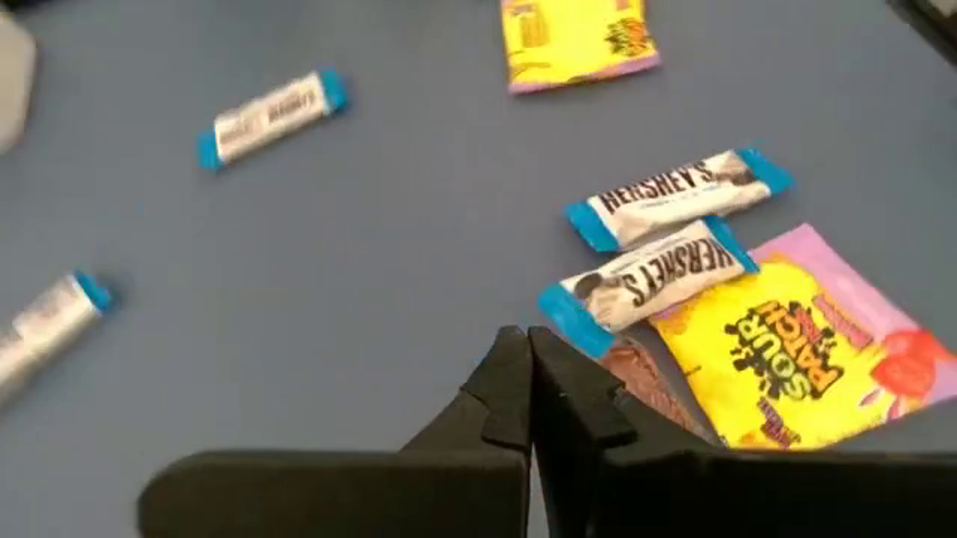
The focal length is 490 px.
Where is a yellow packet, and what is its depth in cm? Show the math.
Position in the image: (576, 39)
Edge pixels: (505, 47), (646, 30)
Size in the image = √((646 − 505)² + (47 − 30)²) = 142 px
Real size ≈ 7.5 cm
Depth = focal length × real size / size in the image = 490 × 7.5 / 142 = 25.9 cm
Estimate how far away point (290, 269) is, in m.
0.251
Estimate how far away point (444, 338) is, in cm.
21.9
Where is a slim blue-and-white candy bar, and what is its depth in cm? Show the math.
Position in the image: (310, 97)
Edge pixels: (197, 153), (341, 82)
Size in the image = √((341 − 197)² + (153 − 82)²) = 161 px
Real size ≈ 9.6 cm
Depth = focal length × real size / size in the image = 490 × 9.6 / 161 = 29.2 cm
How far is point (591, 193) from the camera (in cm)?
23.3
